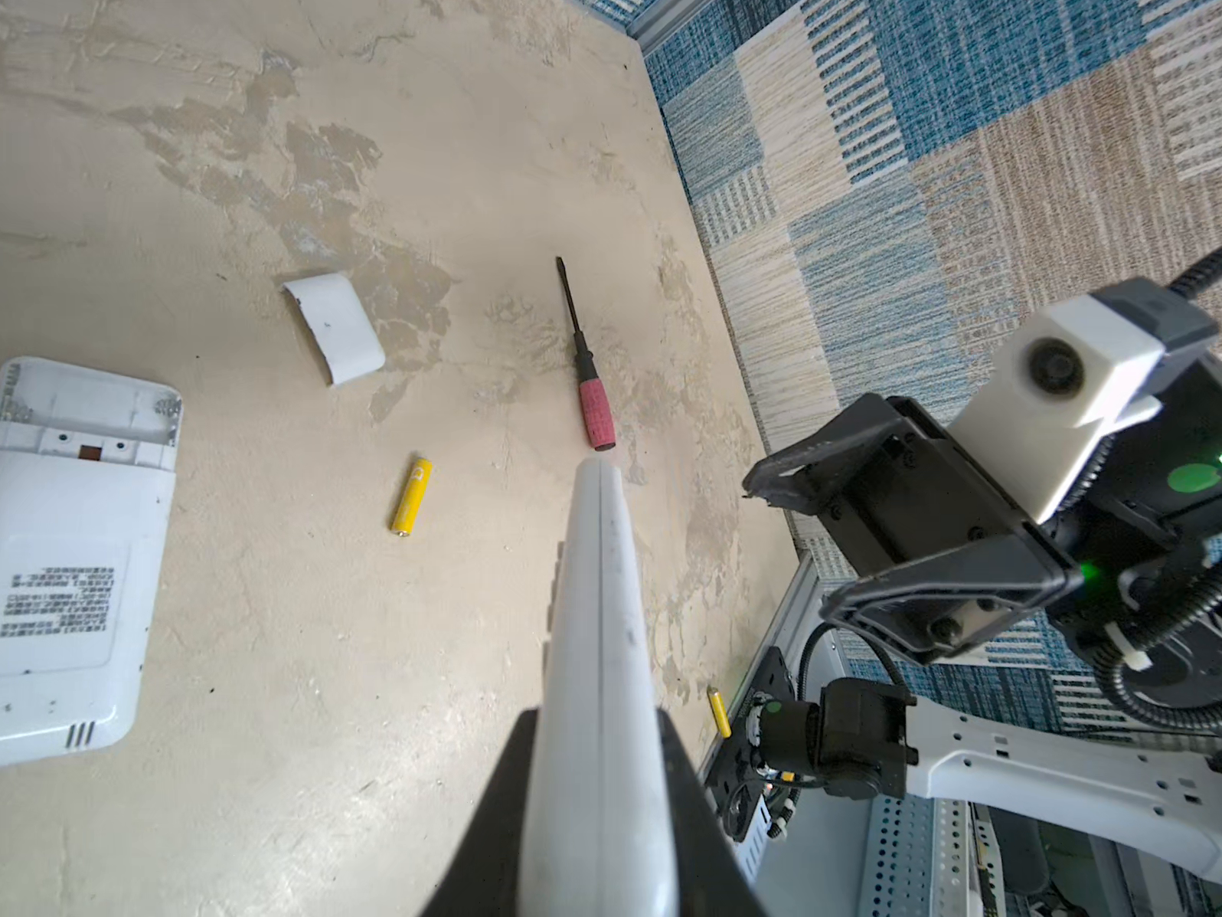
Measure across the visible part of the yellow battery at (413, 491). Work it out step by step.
Real size ~ 4.3 cm
Edge pixels: (399, 534), (425, 459)
Size in the image = sqrt((425 - 399)**2 + (534 - 459)**2) = 79 px
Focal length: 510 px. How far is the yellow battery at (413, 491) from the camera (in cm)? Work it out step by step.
Distance = focal length * real size / size in the image = 510 * 4.3 / 79 = 27.8 cm
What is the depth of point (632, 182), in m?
0.586
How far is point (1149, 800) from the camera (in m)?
0.367
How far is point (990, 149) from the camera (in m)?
0.544
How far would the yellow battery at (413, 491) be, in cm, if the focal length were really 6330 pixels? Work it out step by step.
Distance = focal length * real size / size in the image = 6330 * 4.3 / 79 = 344.5 cm
